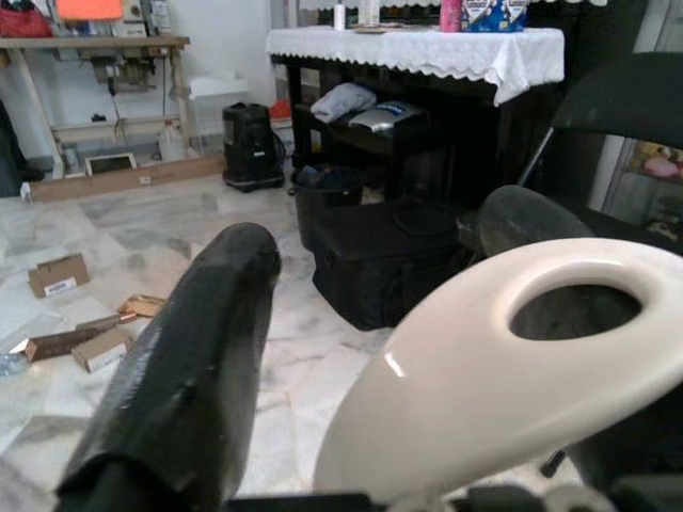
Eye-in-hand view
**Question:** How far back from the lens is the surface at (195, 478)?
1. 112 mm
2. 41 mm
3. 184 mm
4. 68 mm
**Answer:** 4

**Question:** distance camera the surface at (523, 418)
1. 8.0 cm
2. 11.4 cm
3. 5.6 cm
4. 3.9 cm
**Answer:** 1

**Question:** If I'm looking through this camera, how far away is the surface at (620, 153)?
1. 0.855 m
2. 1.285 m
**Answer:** 2

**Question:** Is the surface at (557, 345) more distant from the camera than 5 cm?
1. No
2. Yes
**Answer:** 2

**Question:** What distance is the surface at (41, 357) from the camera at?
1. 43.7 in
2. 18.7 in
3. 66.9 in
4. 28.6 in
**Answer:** 1

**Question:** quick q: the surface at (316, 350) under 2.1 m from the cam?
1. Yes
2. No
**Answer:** 1

